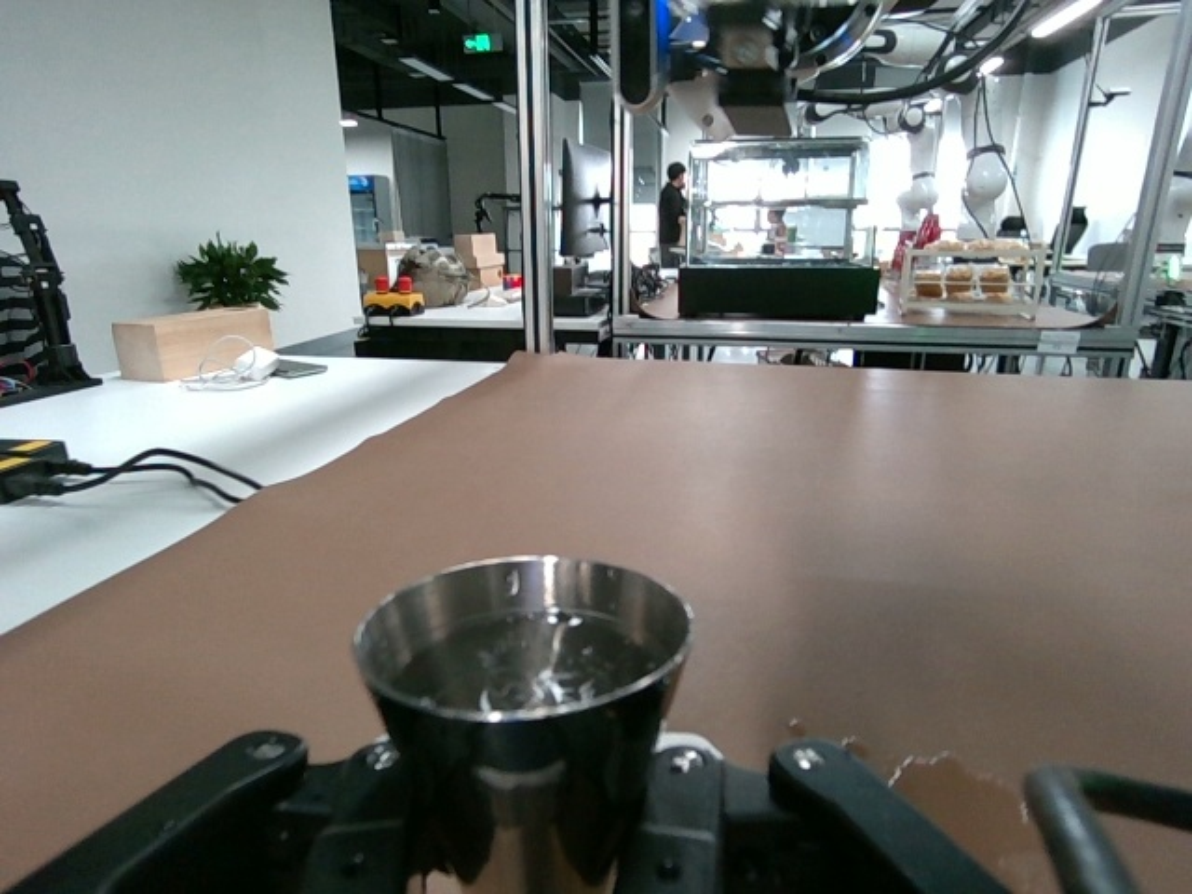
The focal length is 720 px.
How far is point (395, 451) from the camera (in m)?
0.75
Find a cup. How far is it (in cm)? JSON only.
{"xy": [518, 675], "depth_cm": 16.7}
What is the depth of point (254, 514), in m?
0.59
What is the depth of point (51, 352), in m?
1.10
